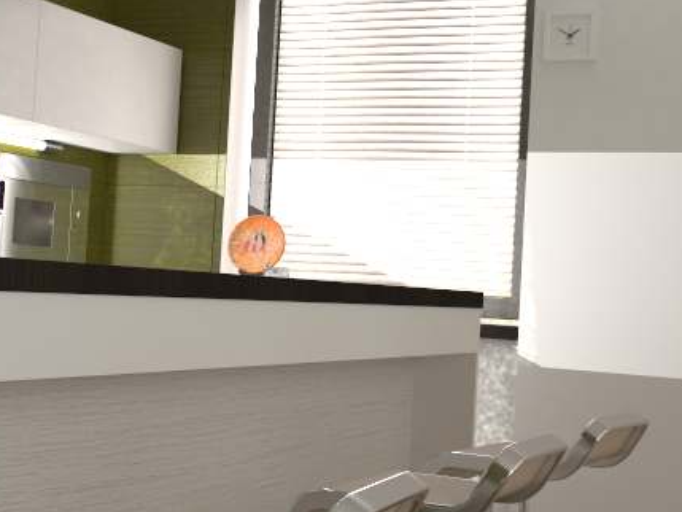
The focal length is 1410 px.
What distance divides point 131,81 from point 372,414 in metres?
1.81

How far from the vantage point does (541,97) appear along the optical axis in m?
5.14

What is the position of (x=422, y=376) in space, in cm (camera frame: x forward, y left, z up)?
(469, -26, -39)

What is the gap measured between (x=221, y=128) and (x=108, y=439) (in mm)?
2968

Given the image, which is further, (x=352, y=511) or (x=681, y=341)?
(x=681, y=341)

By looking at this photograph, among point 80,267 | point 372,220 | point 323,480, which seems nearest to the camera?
point 80,267

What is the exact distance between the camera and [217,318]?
2879 millimetres

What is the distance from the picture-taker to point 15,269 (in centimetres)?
219

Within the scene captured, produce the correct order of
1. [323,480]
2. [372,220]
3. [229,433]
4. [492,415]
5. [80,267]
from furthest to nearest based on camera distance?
[372,220], [492,415], [323,480], [229,433], [80,267]

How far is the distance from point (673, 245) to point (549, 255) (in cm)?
42

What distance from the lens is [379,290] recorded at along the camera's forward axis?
375 cm

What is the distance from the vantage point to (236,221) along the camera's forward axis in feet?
19.1

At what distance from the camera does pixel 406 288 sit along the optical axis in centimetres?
395

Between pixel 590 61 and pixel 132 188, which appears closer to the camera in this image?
pixel 590 61

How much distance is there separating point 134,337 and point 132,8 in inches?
141

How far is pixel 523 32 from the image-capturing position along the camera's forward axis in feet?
18.0

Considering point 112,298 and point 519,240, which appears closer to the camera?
point 112,298

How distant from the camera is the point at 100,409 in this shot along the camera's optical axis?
2859mm

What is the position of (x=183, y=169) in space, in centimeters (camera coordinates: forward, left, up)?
(578, 65, 36)

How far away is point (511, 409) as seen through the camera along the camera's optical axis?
17.2 ft

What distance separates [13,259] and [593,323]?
3.18 metres

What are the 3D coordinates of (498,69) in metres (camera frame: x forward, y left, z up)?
(5.51, -0.60, 0.72)

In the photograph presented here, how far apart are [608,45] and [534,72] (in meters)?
0.27
